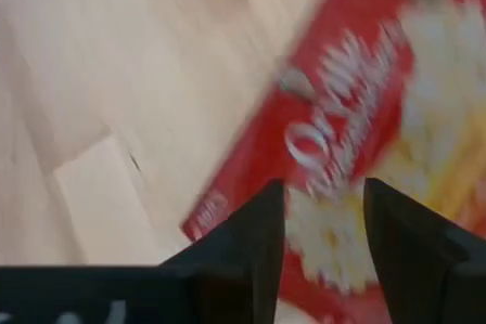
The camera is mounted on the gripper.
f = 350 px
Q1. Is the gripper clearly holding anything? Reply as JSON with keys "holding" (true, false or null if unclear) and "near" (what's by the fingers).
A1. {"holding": null, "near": "red and yellow packet"}

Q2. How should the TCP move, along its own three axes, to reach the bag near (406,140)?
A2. Right by 1.2 inches; up by 0.3 inches; forward by 1.0 inches

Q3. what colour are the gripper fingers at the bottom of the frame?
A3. The gripper fingers are black.

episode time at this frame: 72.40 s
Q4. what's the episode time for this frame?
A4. The episode time is 72.40 s.

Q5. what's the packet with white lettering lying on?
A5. It's lying on a pale, light wood-looking surface.

